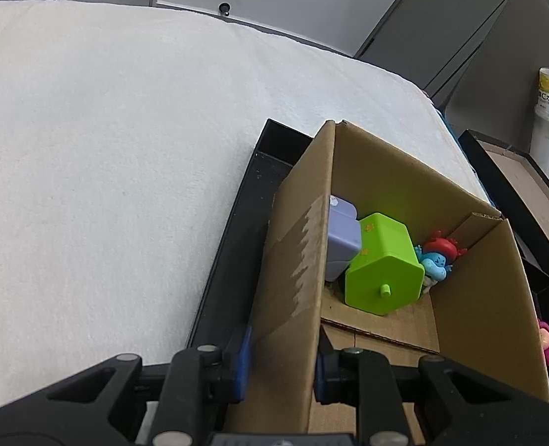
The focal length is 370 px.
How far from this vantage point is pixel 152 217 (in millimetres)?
225

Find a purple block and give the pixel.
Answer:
(342, 237)

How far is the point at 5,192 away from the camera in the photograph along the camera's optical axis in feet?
0.613

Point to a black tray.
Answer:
(231, 257)

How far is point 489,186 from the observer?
0.534 m

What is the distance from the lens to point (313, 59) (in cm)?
45.5

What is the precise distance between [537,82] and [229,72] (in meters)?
0.752

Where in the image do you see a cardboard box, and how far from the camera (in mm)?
[479,282], 225 mm

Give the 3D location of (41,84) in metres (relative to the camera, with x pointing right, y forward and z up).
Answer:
(-0.191, 0.245, 0.117)

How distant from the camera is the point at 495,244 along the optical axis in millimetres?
223

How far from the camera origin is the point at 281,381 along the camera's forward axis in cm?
11.3

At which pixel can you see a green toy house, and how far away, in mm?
(382, 270), 213 mm

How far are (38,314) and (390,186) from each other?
0.727ft

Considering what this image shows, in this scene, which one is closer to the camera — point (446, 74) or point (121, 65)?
point (121, 65)

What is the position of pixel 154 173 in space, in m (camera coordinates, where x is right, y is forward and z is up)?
(-0.083, 0.245, 0.035)

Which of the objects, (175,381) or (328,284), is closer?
(175,381)

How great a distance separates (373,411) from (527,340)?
0.160 metres

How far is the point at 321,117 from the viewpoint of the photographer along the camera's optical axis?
38.0 centimetres

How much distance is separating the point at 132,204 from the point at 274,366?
149mm

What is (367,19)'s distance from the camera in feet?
4.485

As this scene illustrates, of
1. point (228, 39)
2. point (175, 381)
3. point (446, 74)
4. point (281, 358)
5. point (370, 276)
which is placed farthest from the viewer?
point (446, 74)

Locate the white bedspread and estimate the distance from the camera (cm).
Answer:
[62,163], 21.6 cm
